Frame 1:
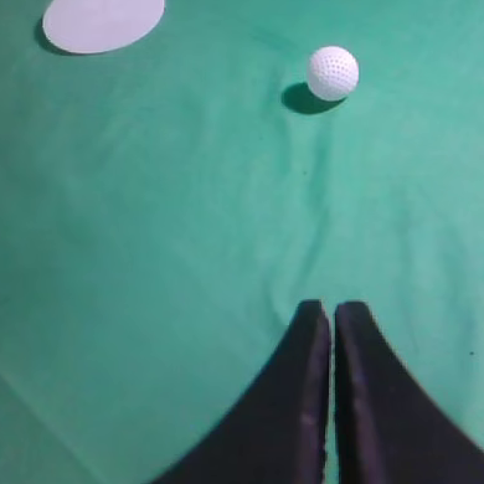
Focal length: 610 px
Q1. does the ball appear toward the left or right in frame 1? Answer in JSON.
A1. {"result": "right"}

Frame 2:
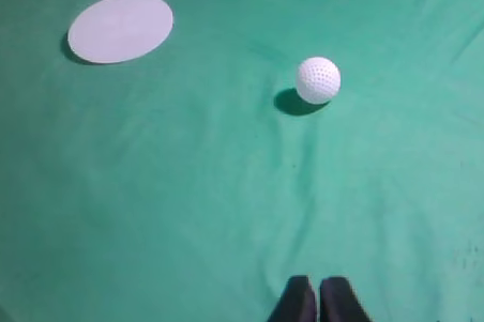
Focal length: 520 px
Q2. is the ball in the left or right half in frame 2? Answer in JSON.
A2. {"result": "right"}

